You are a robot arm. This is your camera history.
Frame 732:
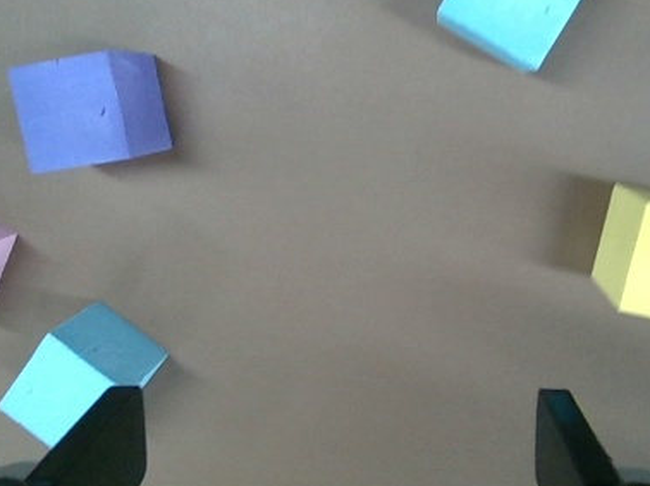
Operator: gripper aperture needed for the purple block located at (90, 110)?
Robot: 8.1 cm
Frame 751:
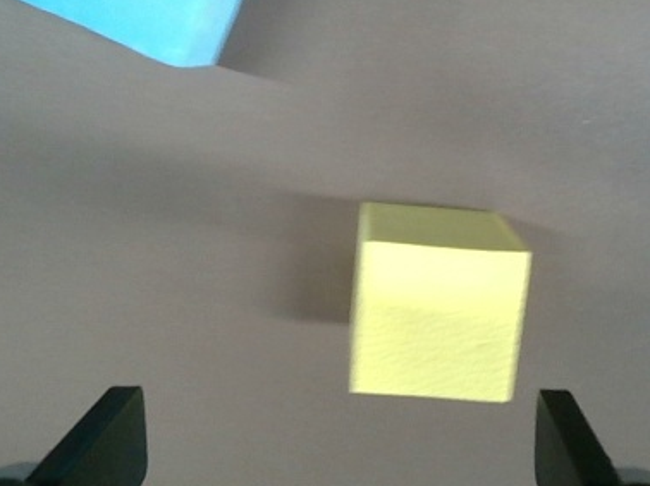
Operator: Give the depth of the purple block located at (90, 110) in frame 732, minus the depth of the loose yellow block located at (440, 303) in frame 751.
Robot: 11.9 cm
